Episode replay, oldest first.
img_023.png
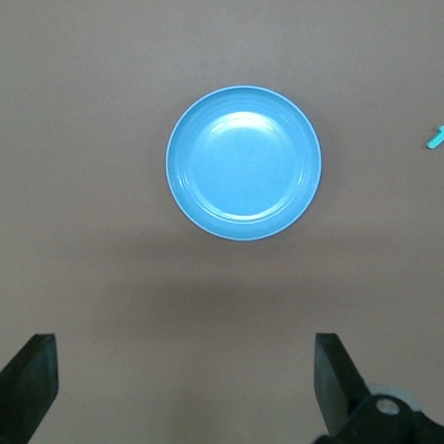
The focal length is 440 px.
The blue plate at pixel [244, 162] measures 19.8 cm across.
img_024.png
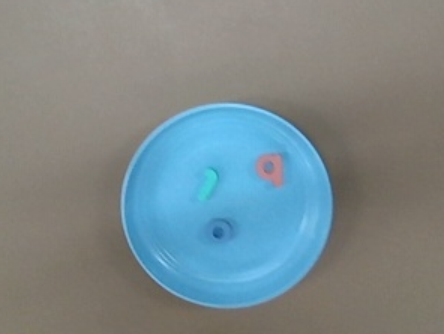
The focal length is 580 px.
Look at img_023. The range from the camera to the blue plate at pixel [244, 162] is 57.3 cm.
